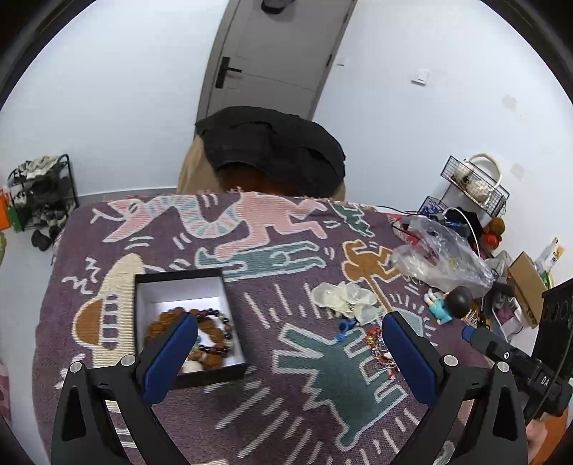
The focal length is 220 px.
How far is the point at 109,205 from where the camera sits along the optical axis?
0.985ft

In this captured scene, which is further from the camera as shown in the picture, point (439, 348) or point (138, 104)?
point (138, 104)

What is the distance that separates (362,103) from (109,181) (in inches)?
73.47

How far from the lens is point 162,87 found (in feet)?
3.129

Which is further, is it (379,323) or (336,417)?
(379,323)

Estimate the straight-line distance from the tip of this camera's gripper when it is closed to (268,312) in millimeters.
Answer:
165

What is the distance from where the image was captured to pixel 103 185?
119.9 cm

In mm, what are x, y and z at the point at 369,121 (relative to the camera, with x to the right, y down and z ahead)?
(475, -754, 1079)

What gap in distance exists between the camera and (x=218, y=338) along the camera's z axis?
22.2 cm

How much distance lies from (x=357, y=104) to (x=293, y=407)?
149.4cm

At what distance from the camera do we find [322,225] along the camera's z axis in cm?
48.2

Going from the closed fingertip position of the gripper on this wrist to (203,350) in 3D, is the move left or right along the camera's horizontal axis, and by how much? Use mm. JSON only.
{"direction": "left", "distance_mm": 89}

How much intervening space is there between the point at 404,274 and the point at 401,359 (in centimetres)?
40.3

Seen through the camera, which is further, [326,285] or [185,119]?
[185,119]

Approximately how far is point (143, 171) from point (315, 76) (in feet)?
4.881

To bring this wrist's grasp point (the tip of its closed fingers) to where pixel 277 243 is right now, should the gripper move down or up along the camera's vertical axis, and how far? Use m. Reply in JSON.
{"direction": "up", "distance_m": 0.045}

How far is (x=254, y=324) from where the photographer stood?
266mm

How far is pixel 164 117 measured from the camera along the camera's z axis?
112.1 centimetres

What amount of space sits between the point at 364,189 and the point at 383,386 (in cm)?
114.5

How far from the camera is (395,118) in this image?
0.919 m

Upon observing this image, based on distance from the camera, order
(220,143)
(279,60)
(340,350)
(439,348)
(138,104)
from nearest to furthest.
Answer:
(340,350) → (439,348) → (220,143) → (138,104) → (279,60)

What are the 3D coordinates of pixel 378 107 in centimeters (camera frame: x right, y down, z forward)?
(51.4, -81.3, 100.0)

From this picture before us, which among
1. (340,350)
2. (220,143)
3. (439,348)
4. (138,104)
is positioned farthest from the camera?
(138,104)

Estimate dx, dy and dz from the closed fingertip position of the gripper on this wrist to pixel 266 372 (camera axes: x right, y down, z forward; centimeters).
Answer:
(-2.5, 10.7, 9.3)

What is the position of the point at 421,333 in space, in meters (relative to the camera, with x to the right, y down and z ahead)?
(0.239, 0.152, 0.323)

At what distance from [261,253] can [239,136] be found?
14.05 inches

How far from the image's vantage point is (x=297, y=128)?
614mm
